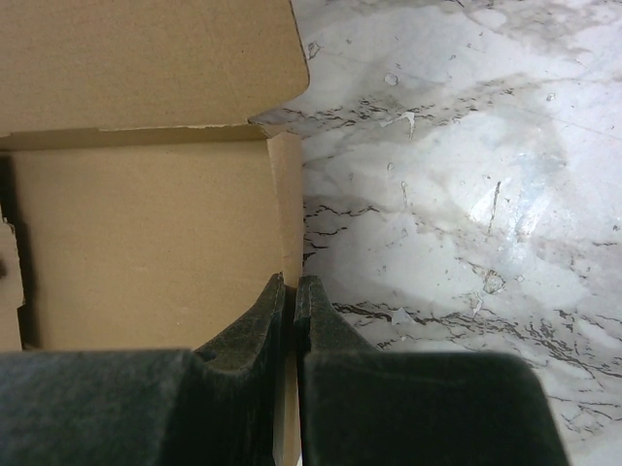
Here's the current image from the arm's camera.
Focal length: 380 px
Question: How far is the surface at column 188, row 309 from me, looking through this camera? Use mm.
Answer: Maybe 186 mm.

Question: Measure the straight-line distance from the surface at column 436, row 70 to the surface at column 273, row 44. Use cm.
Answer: That's roughly 7.8 cm.

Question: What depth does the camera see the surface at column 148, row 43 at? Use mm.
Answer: The camera is 142 mm from the surface at column 148, row 43.

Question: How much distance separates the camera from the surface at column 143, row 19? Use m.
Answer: The camera is 0.140 m from the surface at column 143, row 19.

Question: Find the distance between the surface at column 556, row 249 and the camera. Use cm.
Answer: Somewhere near 15.8 cm.

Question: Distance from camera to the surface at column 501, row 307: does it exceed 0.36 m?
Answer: no

